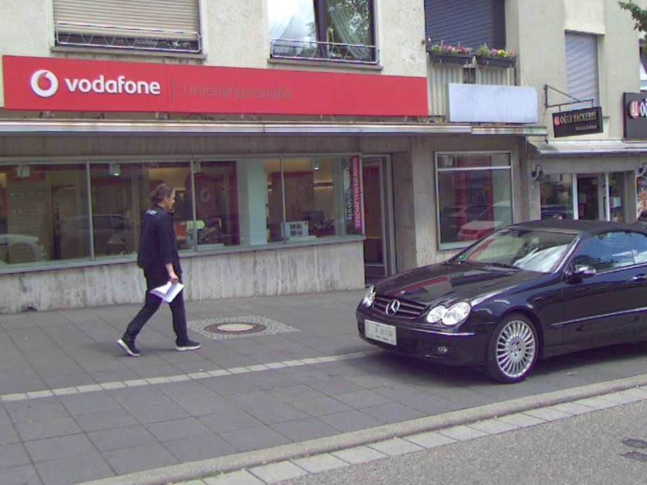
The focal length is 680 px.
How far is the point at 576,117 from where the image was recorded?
14.0m

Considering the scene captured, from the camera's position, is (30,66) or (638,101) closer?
(30,66)

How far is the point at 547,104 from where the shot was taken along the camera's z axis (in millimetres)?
14633

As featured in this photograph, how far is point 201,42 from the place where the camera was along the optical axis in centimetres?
1042

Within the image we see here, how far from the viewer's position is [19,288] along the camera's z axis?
9335 millimetres

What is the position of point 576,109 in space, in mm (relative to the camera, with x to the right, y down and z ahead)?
(5105, -2585, 13861)

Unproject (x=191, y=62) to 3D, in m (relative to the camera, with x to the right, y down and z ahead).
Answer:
(-1.89, -2.46, 9.52)

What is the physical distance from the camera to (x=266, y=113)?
11230mm

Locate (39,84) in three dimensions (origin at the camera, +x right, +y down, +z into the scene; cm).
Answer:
(-363, -194, 846)

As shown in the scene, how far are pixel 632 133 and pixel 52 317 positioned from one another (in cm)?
1364

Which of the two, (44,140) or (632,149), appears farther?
(632,149)

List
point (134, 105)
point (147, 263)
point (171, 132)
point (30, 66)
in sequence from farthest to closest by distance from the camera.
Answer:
point (171, 132) > point (134, 105) > point (30, 66) > point (147, 263)

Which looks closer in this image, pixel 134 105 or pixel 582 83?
pixel 134 105

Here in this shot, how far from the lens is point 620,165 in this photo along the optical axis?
16.4 m

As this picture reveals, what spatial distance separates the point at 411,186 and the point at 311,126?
321 centimetres

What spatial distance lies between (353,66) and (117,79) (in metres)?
4.50

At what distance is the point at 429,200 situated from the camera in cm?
1323

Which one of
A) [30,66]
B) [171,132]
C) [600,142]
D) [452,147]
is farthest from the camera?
[600,142]

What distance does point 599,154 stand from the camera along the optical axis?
1566 centimetres

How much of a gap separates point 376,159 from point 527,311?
739 cm

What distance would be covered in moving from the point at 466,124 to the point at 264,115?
148 inches

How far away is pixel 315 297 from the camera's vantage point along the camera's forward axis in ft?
34.9

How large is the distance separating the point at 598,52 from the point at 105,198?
11579 mm
